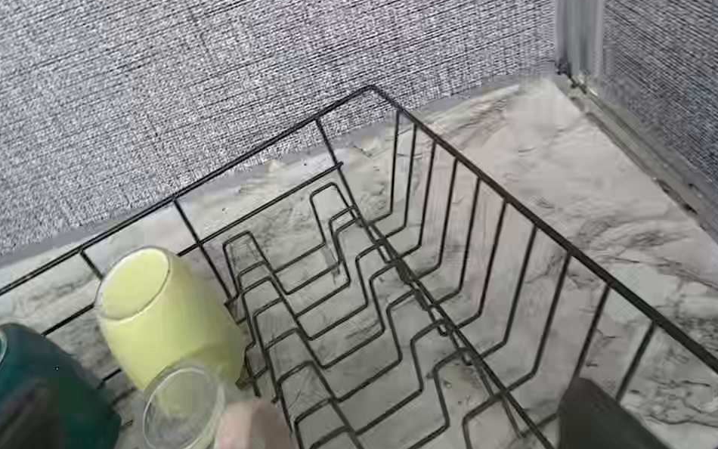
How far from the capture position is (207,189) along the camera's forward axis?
2.007 ft

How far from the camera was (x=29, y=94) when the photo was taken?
0.518 meters

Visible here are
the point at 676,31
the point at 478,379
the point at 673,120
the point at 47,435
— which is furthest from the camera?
the point at 673,120

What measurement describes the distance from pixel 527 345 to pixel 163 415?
256mm

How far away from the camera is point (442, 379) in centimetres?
40.3

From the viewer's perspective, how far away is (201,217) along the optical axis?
572mm

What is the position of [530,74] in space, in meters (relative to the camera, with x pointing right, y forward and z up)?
(0.209, 0.627, 0.176)

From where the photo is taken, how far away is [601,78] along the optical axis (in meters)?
0.613

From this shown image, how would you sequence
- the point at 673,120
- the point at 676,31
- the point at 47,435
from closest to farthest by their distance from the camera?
the point at 47,435
the point at 676,31
the point at 673,120

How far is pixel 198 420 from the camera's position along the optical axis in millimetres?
305

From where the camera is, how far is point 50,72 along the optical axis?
20.03 inches

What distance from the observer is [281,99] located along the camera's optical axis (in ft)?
1.940

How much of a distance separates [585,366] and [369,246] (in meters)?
0.192

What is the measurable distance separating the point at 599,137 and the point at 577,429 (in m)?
0.473

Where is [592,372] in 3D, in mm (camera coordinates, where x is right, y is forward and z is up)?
(155, 386, -88)

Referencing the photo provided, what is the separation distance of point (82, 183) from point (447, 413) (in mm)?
488

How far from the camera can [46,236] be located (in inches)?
25.19

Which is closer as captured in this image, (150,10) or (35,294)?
(150,10)

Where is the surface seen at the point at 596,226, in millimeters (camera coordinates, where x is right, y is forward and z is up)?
(196, 455, 3)

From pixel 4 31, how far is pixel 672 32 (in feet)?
2.170

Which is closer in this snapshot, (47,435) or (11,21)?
(47,435)

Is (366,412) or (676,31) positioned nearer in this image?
(366,412)

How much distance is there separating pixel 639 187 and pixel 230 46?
421 mm
